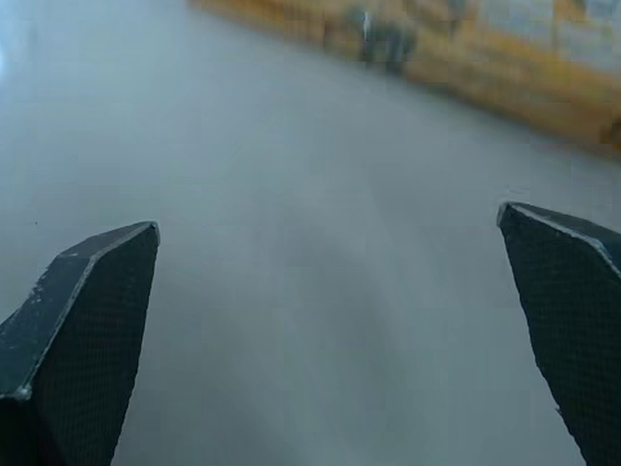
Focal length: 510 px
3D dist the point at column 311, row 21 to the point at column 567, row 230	6 in
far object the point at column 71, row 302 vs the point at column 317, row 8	the point at column 317, row 8
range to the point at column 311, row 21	8 in
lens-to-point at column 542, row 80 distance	7 in
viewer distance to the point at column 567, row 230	3 in
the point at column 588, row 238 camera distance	3 in
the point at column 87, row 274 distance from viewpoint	3 in
